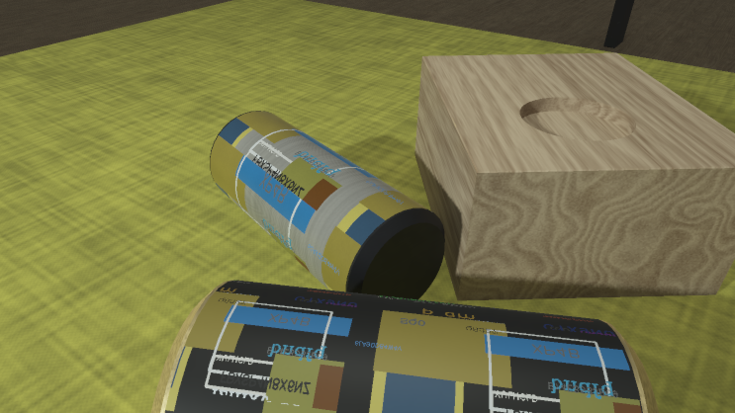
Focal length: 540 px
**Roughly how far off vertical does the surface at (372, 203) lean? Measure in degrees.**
81

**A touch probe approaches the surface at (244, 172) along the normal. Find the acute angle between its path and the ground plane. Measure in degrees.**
30

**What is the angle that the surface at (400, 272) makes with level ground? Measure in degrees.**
90

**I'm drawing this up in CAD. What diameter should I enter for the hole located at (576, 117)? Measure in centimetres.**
5.0

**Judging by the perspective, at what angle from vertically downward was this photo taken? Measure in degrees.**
58

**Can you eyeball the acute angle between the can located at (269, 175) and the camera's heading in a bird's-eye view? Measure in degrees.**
39

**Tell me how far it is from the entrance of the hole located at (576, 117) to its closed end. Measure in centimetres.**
0.7

